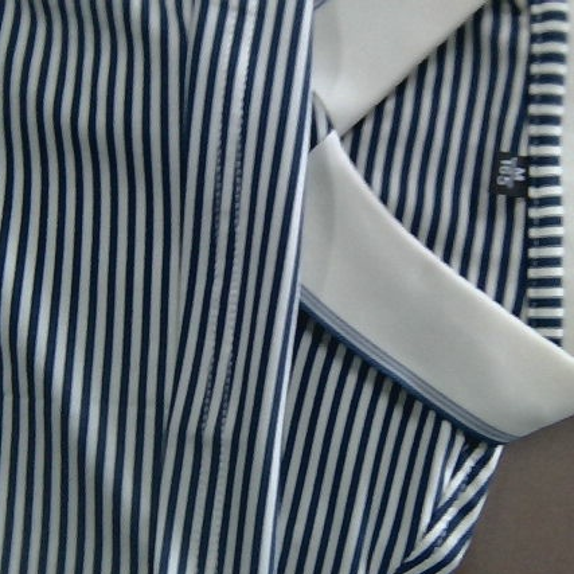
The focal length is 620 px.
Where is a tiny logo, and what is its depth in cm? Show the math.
Pixel: (510, 167)
Edges: (508, 195), (512, 154)
Size in pixels = sqrt((512 - 508)**2 + (195 - 154)**2) = 41 px
Physical size ~ 1.4 cm
Distance from the camera = focal length * physical size / size in pixels = 620 * 1.4 / 41 = 21.2 cm
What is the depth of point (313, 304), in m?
0.21
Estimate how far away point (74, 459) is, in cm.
20.8
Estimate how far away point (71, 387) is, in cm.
21.0
